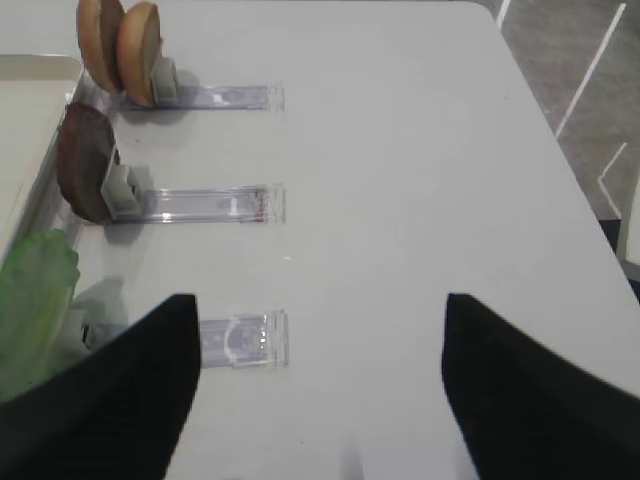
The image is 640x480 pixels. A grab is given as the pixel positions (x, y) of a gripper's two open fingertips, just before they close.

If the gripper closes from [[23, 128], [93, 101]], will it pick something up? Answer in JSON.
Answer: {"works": false, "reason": "misses"}

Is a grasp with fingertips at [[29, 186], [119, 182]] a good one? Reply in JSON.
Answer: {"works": true}

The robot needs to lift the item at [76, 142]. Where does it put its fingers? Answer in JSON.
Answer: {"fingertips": [[43, 147], [128, 149]]}

